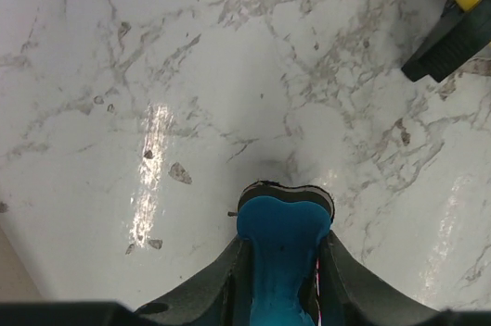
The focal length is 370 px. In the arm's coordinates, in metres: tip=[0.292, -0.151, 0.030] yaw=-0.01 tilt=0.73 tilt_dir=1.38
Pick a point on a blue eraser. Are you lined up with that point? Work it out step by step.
Blue eraser: pixel (280, 294)
Where the gripper would land if lowered vertically: (286, 239)
Offset right in the image ≈ -0.005 m
Offset up in the image ≈ -0.016 m
Image right, in the arm's axes = (cos(yaw), sin(yaw)) = (cos(-0.01), sin(-0.01)) = (1.000, -0.010)
Image up, in the arm's axes = (-sin(yaw), cos(yaw)) = (0.010, 1.000)
Move = offset right × image right + offset up × image up = -0.005 × (1.000, -0.010) + (-0.016) × (0.010, 1.000) = (-0.005, -0.016) m
New position = tip + move = (0.292, -0.151) + (-0.005, -0.016) = (0.287, -0.167) m
Distance to move = √((-0.005)² + (-0.016)²) = 0.017 m
Lined up (within 0.02 m)? 0.017 < 0.02, so yes
